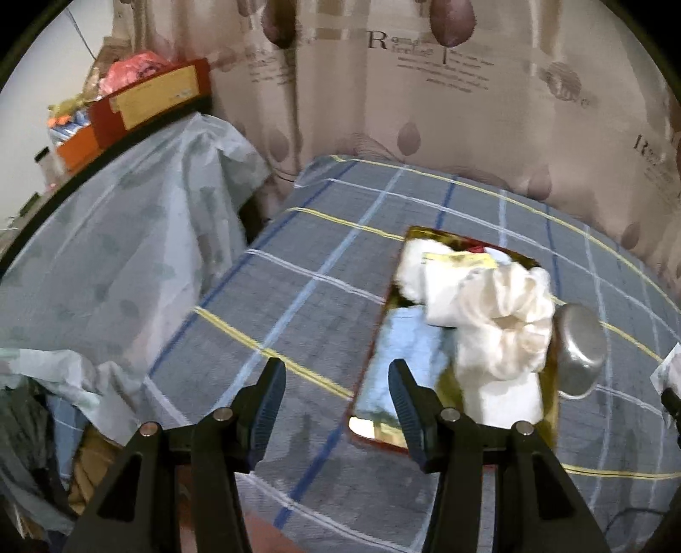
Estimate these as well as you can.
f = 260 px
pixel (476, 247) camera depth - 10.4 inches.
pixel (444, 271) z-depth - 8.7 inches.
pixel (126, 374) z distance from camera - 20.4 inches.
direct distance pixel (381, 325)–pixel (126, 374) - 27.9 inches.
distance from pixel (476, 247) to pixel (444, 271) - 3.3 inches.
